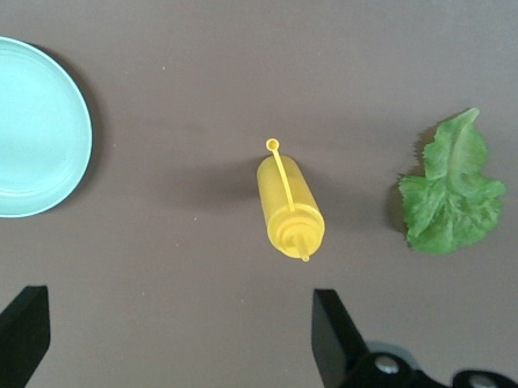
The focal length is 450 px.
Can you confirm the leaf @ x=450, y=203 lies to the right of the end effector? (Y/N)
Y
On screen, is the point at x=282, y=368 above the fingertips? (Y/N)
N
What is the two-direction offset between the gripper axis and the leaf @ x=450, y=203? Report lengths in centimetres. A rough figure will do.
right by 28 centimetres, down by 6 centimetres
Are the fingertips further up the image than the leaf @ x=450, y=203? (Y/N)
N
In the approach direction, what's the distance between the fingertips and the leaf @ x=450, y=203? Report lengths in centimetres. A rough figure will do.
approx. 33 centimetres
